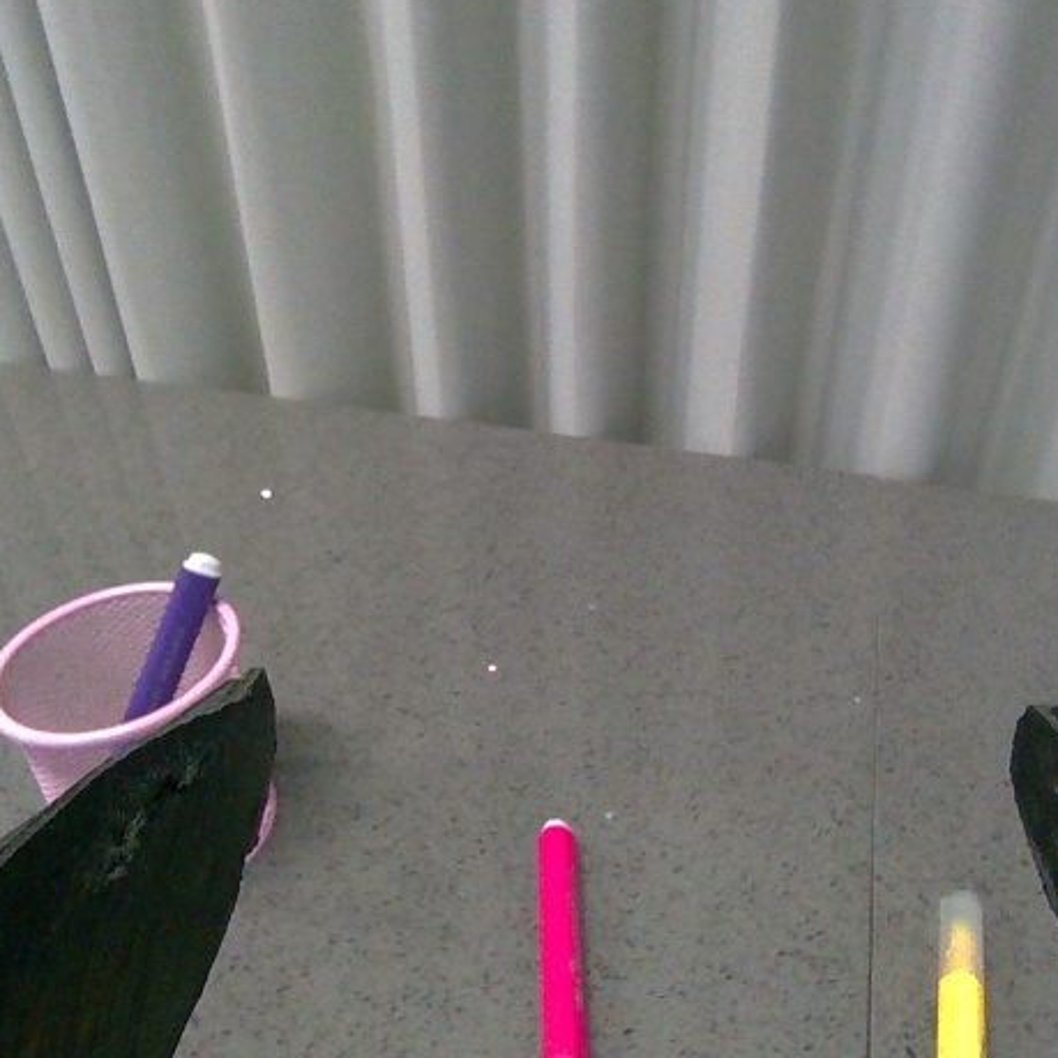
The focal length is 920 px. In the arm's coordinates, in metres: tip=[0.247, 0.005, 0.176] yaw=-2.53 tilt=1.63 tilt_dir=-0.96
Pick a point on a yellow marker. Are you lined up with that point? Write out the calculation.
Yellow marker: at (964, 983)
Where the gripper would land, going straight down: below the image
Error right in the image ≈ 0.124 m
Error up in the image ≈ 0.133 m
Image right, in the arm's axes = (cos(yaw), sin(yaw)) = (cos(-2.53), sin(-2.53)) = (-0.819, -0.574)
Image up, in the arm's axes = (-sin(yaw), cos(yaw)) = (0.574, -0.819)
Move = error right × image right + error up × image up = 0.124 × (-0.819, -0.574) + 0.133 × (0.574, -0.819) = (-0.025, -0.180) m
Target = tip + move = (0.247, 0.005) + (-0.025, -0.180) = (0.222, -0.175) m
Distance to move = √((-0.025)² + (-0.180)²) = 0.182 m
Lined up (within 0.02 m)? 0.182 ≥ 0.02, so no
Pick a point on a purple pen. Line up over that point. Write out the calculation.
Purple pen: at (194, 586)
Where the gripper would land, going straight down: below the image
Error right in the image ≈ -0.154 m
Error up in the image ≈ 0.219 m
Image right, in the arm's axes = (cos(yaw), sin(yaw)) = (cos(-2.53), sin(-2.53)) = (-0.819, -0.574)
Image up, in the arm's axes = (-sin(yaw), cos(yaw)) = (0.574, -0.819)
Move = error right × image right + error up × image up = -0.154 × (-0.819, -0.574) + 0.219 × (0.574, -0.819) = (0.252, -0.091) m
Target = tip + move = (0.247, 0.005) + (0.252, -0.091) = (0.499, -0.086) m
Distance to move = √(0.252² + (-0.091)²) = 0.268 m
Lined up before moving (within 0.02 m)? 0.268 ≥ 0.02, so no
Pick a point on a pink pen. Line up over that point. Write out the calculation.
Pink pen: at (563, 1017)
Where the gripper would land, going straight down: below the image
Error right in the image ≈ -0.018 m
Error up in the image ≈ 0.121 m
Image right, in the arm's axes = (cos(yaw), sin(yaw)) = (cos(-2.53), sin(-2.53)) = (-0.819, -0.574)
Image up, in the arm's axes = (-sin(yaw), cos(yaw)) = (0.574, -0.819)
Move = error right × image right + error up × image up = -0.018 × (-0.819, -0.574) + 0.121 × (0.574, -0.819) = (0.084, -0.089) m
Target = tip + move = (0.247, 0.005) + (0.084, -0.089) = (0.331, -0.084) m
Distance to move = √(0.084² + (-0.089)²) = 0.122 m
Lined up before moving (within 0.02 m)? 0.122 ≥ 0.02, so no
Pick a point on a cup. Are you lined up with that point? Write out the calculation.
Cup: at (61, 678)
Where the gripper would land, going straight down: below the image
Error right in the image ≈ -0.216 m
Error up in the image ≈ 0.216 m
Image right, in the arm's axes = (cos(yaw), sin(yaw)) = (cos(-2.53), sin(-2.53)) = (-0.819, -0.574)
Image up, in the arm's axes = (-sin(yaw), cos(yaw)) = (0.574, -0.819)
Move = error right × image right + error up × image up = -0.216 × (-0.819, -0.574) + 0.216 × (0.574, -0.819) = (0.301, -0.053) m
Target = tip + move = (0.247, 0.005) + (0.301, -0.053) = (0.548, -0.048) m
Distance to move = √(0.301² + (-0.053)²) = 0.306 m
Lined up (within 0.02 m)? 0.306 ≥ 0.02, so no
